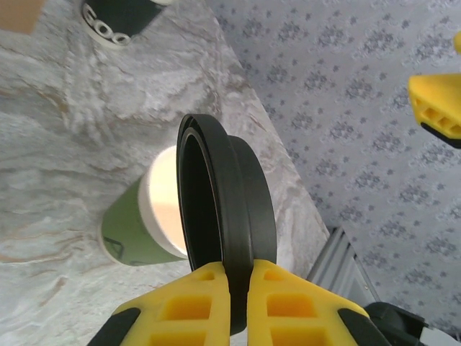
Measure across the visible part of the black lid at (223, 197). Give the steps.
Real span ≈ 7.1 cm
Edge pixels: (210, 116), (245, 326)
Span in pixels = √((245 - 210)² + (326 - 116)²) = 213 px
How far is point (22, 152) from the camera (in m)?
0.234
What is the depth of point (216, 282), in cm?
7.5
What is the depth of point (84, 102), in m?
0.293
